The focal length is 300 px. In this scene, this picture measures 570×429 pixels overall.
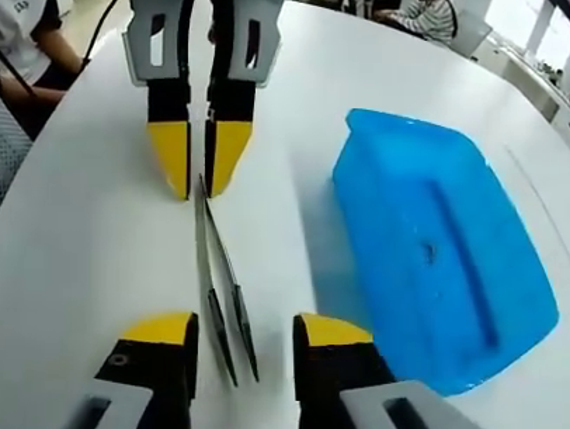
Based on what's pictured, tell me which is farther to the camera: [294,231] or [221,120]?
[294,231]

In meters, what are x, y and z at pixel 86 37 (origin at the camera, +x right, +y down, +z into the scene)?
(-1.572, -1.398, 1.663)

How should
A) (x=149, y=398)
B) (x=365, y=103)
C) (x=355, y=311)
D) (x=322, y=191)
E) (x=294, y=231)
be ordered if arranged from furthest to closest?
1. (x=365, y=103)
2. (x=322, y=191)
3. (x=294, y=231)
4. (x=355, y=311)
5. (x=149, y=398)

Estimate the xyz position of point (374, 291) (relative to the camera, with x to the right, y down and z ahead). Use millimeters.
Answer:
(48, 42, 152)

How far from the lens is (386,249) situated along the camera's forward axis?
0.14 meters

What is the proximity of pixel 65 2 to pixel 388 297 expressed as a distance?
3.65 m

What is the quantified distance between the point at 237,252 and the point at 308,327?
70mm

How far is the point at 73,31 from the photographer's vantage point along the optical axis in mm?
1699

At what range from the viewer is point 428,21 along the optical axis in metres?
1.51

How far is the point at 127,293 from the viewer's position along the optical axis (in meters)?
0.13

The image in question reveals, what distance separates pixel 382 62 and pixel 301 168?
318mm

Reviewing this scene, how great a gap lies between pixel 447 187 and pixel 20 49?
2.966 feet

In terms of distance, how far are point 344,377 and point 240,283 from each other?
8.6 centimetres

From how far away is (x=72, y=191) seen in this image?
0.485 feet

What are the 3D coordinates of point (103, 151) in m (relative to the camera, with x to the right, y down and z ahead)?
(-0.124, -0.041, 0.173)

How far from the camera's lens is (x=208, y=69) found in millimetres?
268

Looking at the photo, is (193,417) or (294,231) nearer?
(193,417)

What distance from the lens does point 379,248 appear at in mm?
149

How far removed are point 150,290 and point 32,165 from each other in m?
0.13

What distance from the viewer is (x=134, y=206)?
0.16 m

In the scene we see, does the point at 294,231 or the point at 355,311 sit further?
the point at 294,231

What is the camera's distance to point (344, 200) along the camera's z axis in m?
0.19

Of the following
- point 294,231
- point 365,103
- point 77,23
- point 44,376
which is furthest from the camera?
point 77,23
